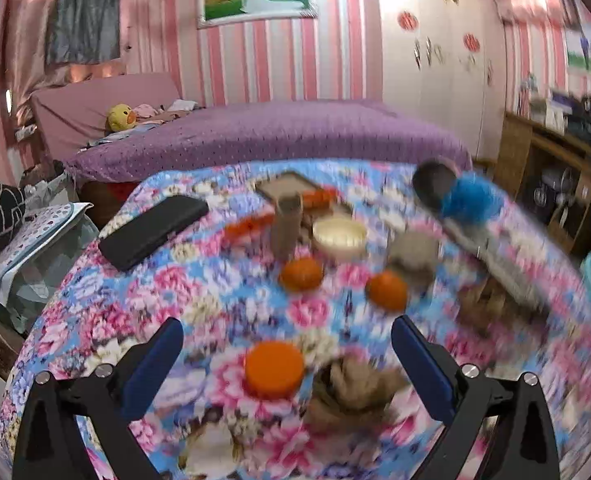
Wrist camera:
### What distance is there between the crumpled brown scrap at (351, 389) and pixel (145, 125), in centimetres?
approx. 200.1 cm

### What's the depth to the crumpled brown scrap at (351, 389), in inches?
approx. 4.4 in

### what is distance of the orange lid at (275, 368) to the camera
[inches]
approx. 5.8 in

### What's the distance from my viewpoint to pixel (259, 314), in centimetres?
approx. 20.1 cm

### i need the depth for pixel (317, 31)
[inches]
approx. 82.3 in

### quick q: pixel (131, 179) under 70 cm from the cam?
no

